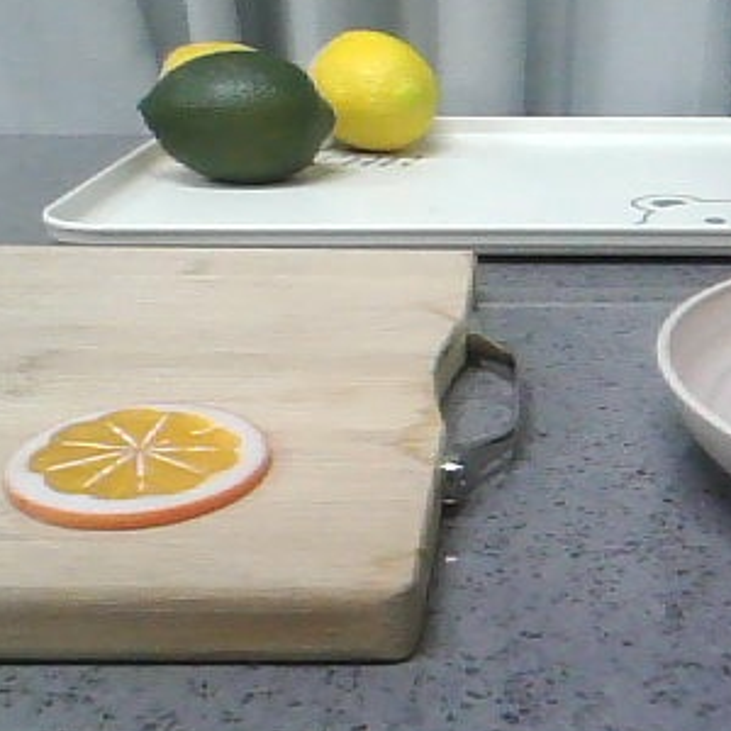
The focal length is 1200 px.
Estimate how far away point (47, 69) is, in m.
0.73
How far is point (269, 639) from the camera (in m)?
0.23
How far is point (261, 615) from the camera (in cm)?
22.7
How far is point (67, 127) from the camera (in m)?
0.75
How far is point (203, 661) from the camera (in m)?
0.23
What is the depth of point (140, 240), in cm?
48.0
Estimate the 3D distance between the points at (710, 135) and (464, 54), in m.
0.16
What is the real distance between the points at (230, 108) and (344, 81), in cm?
9.5
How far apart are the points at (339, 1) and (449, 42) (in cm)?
7.4
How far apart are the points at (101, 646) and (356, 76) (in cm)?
48.2
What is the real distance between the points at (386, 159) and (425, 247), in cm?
20.2
